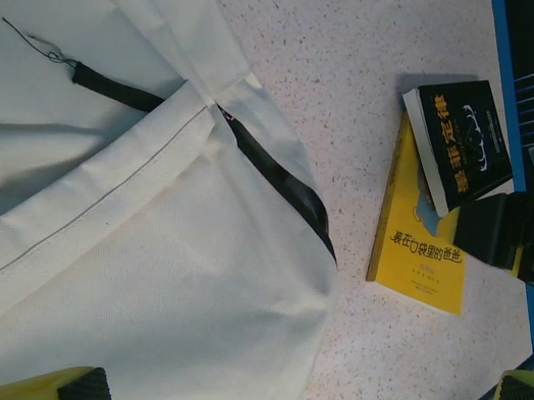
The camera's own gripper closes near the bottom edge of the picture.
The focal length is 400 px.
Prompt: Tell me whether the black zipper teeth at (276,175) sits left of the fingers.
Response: yep

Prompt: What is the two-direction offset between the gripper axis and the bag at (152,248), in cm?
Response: left by 9.1 / down by 4.1

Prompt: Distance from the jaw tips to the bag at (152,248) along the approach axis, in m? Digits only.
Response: 0.148

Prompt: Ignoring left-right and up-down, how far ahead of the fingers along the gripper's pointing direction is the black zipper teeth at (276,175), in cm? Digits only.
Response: 22.4

